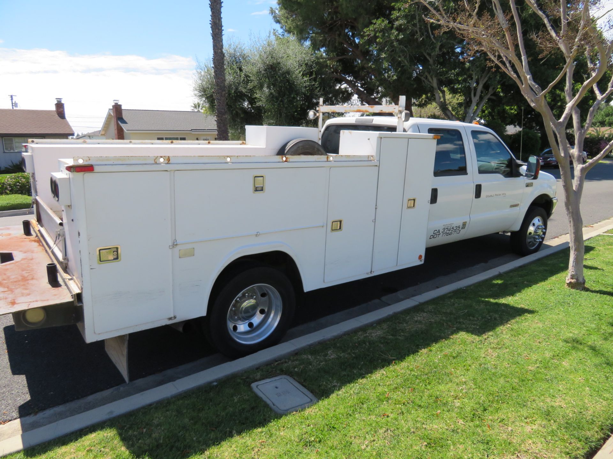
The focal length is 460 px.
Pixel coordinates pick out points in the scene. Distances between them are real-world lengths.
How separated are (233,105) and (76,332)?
20.8 meters

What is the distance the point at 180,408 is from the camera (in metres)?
3.50

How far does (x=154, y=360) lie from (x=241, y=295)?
3.59 feet

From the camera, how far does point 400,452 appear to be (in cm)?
302

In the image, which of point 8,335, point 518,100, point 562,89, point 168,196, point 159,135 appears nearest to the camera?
point 168,196

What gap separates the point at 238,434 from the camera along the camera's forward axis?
319cm

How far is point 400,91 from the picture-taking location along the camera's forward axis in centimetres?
2225

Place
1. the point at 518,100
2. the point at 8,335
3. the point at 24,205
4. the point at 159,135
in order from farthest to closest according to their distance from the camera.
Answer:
1. the point at 159,135
2. the point at 518,100
3. the point at 24,205
4. the point at 8,335

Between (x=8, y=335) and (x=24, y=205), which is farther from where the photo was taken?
(x=24, y=205)

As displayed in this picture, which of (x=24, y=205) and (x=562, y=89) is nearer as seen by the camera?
(x=24, y=205)

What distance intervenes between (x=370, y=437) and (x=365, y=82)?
2599cm

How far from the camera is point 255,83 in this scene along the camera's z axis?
22.8 meters

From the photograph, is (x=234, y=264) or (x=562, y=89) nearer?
(x=234, y=264)

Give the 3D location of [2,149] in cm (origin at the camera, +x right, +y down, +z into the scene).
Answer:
(-2370, -621, 3594)

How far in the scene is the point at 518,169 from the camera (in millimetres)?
7230

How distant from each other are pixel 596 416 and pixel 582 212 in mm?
11061

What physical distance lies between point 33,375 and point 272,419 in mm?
2343

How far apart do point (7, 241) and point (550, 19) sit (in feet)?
25.7

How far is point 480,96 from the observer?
2456 cm

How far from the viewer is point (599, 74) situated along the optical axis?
5.00m

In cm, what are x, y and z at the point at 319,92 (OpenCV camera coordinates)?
(70, -725, 2441)

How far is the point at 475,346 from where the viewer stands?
176 inches

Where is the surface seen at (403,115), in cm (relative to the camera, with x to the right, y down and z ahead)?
(117, -139, 560)
